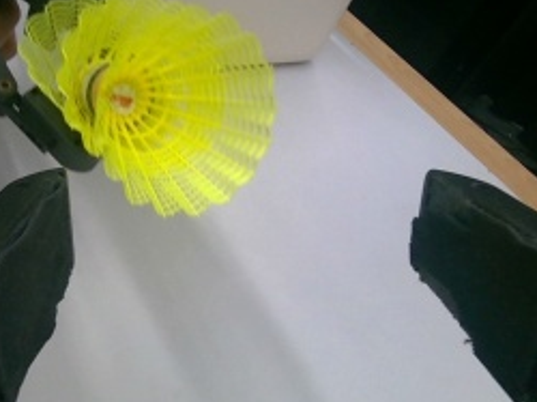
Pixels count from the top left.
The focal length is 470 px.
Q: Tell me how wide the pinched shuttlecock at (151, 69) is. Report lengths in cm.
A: 7.7 cm.
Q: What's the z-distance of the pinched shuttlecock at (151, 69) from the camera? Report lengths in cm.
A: 18.8 cm.
